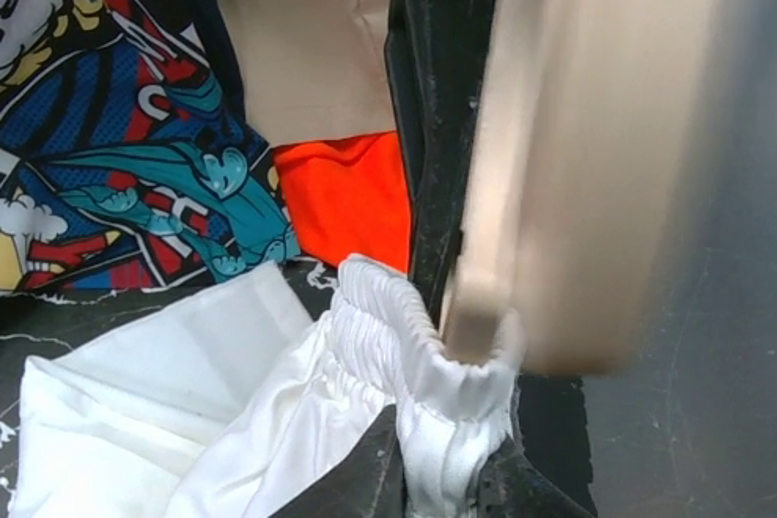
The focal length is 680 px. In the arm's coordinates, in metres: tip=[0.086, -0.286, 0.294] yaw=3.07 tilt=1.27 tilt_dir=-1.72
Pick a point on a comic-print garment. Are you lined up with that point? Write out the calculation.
Comic-print garment: at (30, 153)
Where the gripper would land, going straight down: (441, 423)
Gap right in the image ≈ -0.194 m
Gap up in the image ≈ 0.209 m
Image right, in the arm's axes = (cos(yaw), sin(yaw)) = (cos(3.07), sin(3.07)) = (-0.997, 0.072)
Image up, in the arm's axes = (-sin(yaw), cos(yaw)) = (-0.072, -0.997)
Move = gap right × image right + gap up × image up = -0.194 × (-0.997, 0.072) + 0.209 × (-0.072, -0.997) = (0.178, -0.222) m
New position = tip + move = (0.086, -0.286) + (0.178, -0.222) = (0.264, -0.508) m
Length of the move = √(0.178² + (-0.222)²) = 0.285 m
Lined up (within 0.02 m)? 0.285 ≥ 0.02, so no
